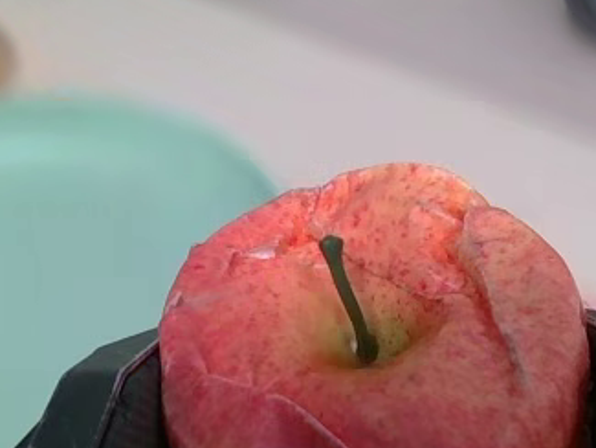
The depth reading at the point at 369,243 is 97 mm.
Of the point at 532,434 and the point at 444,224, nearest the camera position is the point at 532,434.
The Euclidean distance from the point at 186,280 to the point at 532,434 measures 47 mm.
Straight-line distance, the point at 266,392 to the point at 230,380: 5 mm.
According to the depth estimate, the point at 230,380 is 78 mm from the camera.
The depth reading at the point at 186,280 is 95 mm.
